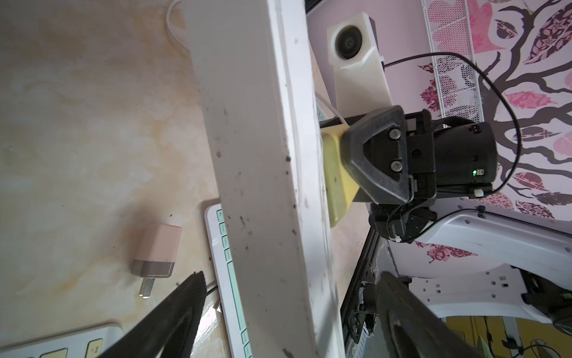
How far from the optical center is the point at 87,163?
0.621 ft

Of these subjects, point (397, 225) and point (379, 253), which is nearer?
point (397, 225)

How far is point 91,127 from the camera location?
0.196m

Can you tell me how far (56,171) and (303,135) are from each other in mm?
233

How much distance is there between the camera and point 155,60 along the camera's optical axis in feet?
0.837

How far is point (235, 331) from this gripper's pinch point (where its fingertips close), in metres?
0.230

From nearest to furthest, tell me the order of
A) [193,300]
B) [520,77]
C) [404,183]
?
[193,300]
[404,183]
[520,77]

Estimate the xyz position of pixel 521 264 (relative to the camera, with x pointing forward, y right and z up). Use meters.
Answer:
(0.234, 0.274, -0.102)

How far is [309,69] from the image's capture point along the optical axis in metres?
0.068

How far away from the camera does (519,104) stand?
0.487 meters

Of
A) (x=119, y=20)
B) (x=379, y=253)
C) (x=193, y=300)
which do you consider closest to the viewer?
(x=193, y=300)

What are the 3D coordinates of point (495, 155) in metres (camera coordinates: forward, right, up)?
(0.180, 0.187, 0.014)

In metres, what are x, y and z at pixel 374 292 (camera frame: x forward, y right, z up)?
(0.529, 0.227, -0.299)

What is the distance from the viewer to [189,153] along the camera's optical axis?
266mm

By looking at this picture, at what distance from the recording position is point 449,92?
1.814 feet

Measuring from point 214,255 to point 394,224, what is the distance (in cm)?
22.9

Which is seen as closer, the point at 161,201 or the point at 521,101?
the point at 161,201

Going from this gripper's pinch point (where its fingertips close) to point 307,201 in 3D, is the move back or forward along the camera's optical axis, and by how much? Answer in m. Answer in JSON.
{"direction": "back", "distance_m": 0.029}

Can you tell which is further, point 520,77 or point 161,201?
point 520,77

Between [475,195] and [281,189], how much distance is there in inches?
9.34

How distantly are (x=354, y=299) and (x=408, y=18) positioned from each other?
718 millimetres

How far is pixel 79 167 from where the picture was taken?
7.26 inches

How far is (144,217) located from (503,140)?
79.8 centimetres

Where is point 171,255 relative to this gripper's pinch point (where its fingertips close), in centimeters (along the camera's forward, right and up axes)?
(9.7, -11.3, -2.5)

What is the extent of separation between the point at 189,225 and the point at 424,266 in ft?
2.820

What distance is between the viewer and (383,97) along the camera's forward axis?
0.167 meters

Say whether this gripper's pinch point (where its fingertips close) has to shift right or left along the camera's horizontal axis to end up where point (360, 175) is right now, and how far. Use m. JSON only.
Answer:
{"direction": "right", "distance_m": 0.037}
